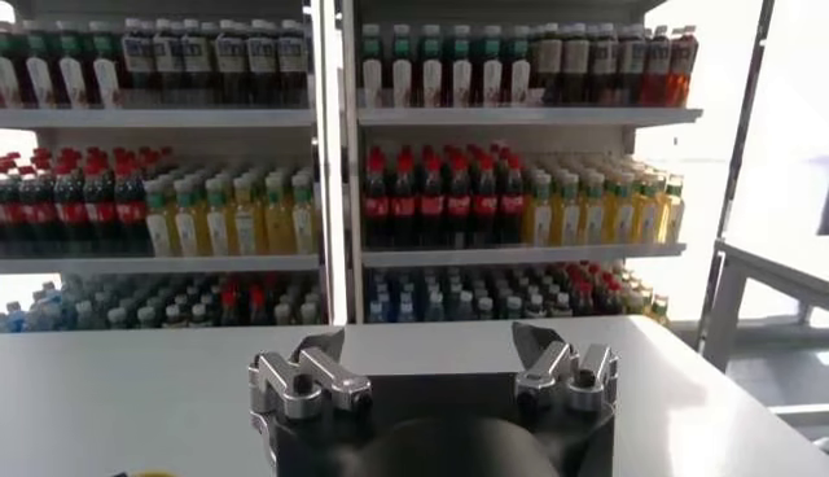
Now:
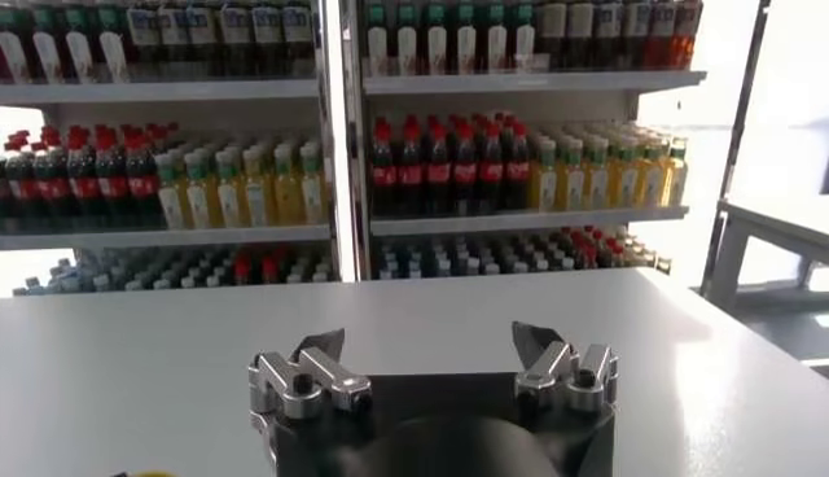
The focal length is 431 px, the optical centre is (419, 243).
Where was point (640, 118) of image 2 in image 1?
[637, 152]
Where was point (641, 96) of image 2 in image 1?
[638, 131]
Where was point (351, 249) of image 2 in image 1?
[343, 281]
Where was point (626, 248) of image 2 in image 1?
[622, 283]
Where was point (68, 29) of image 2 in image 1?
[62, 55]
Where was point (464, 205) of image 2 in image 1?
[458, 237]
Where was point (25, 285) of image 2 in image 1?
[5, 310]
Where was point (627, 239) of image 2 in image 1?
[624, 273]
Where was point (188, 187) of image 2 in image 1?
[177, 213]
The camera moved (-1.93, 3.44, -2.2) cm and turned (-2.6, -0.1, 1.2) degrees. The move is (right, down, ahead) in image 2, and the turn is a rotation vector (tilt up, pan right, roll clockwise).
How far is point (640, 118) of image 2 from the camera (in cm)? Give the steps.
In image 1: (637, 152)
Lens distortion: small
Without the rotation = (637, 152) rotated by (2.6, 0.1, -1.2) degrees = (638, 127)
Shift in y = 127 - 118 = 9 px, too small to triangulate
Depth by eye ≈ 145.0 cm
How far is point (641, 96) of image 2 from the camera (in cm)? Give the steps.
In image 1: (638, 131)
Lens distortion: small
Without the rotation = (638, 131) rotated by (2.6, 0.1, -1.2) degrees = (639, 105)
Shift in y = 105 - 96 = 9 px, too small to triangulate
Depth by eye ≈ 142.4 cm
